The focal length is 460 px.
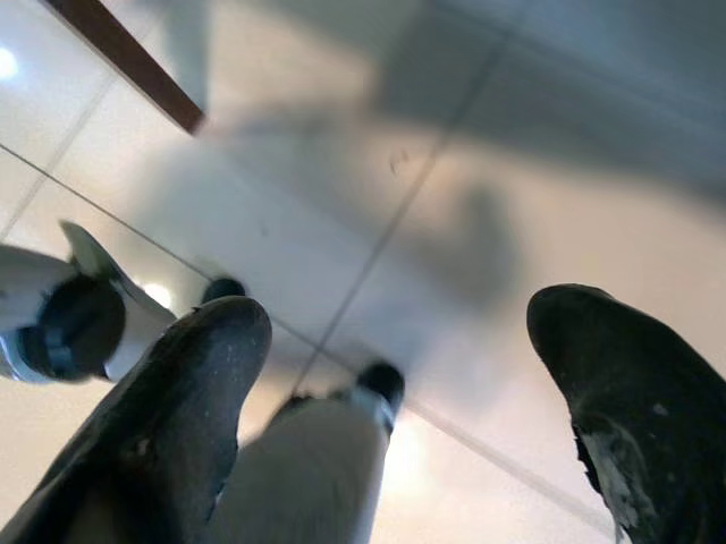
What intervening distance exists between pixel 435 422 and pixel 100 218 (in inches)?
22.95

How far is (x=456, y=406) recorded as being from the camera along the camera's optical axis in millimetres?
621

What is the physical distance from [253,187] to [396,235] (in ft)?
0.758

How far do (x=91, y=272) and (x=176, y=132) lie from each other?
1.436 feet

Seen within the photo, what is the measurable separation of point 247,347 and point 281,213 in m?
0.613

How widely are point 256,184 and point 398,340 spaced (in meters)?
0.318

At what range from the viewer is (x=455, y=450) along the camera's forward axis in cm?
61.2

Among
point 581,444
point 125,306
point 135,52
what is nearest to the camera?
point 581,444

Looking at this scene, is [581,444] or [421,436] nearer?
[581,444]

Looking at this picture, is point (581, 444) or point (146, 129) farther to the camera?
point (146, 129)

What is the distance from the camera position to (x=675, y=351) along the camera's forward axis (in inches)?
2.72

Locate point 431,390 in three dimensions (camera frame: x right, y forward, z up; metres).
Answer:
(0.092, 0.626, -0.172)

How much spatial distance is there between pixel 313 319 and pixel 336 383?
96 millimetres

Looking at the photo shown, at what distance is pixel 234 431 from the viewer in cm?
8.6

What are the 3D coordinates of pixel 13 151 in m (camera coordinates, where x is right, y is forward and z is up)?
(-0.573, 0.744, 0.185)

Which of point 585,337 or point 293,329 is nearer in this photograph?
point 585,337

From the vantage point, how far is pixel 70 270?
33.9cm

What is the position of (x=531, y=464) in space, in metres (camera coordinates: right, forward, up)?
(0.220, 0.602, -0.263)

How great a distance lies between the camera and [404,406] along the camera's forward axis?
2.054 feet

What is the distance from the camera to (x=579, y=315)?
8.6 centimetres

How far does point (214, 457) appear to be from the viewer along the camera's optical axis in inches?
2.92

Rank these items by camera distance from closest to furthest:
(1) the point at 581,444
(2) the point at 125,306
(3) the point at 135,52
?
(1) the point at 581,444
(2) the point at 125,306
(3) the point at 135,52

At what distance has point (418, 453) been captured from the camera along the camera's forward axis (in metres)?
0.615
